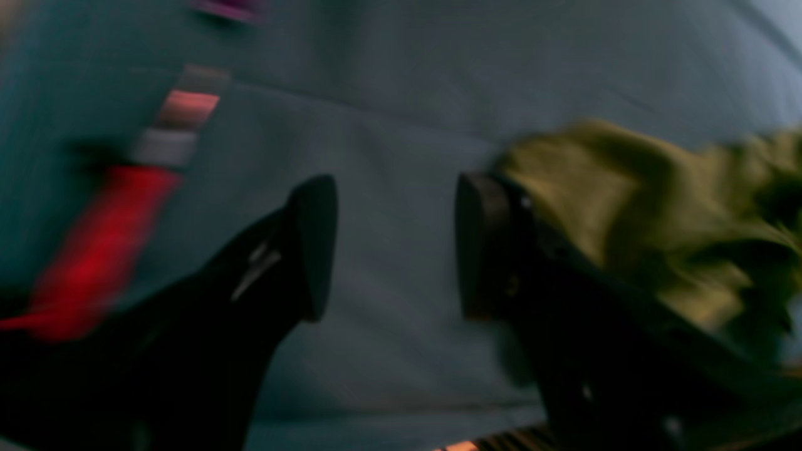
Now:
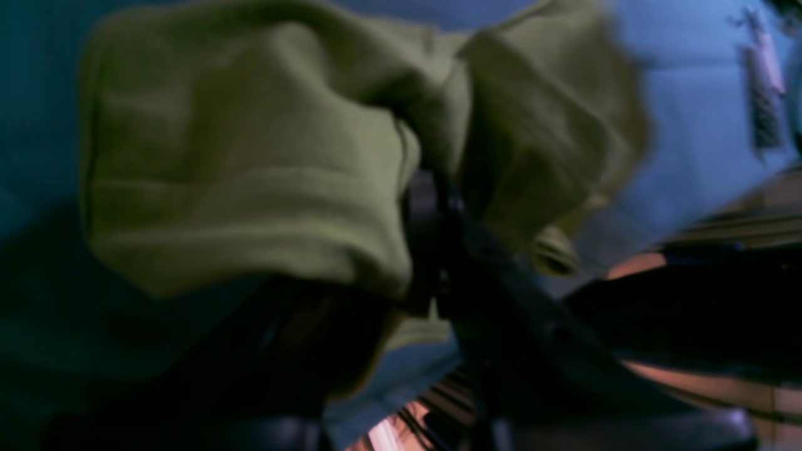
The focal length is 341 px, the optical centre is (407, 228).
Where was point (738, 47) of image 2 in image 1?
out of view
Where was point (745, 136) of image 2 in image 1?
out of view
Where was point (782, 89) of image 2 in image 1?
out of view
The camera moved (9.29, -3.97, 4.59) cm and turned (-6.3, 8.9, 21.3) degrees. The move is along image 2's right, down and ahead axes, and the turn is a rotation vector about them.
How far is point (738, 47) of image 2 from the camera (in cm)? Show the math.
Same point in image 1: out of view, so can't triangulate
Estimated depth ~ 45.6 cm
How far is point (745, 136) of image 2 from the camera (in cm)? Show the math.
Same point in image 1: out of view, so can't triangulate
Estimated depth ~ 43.8 cm
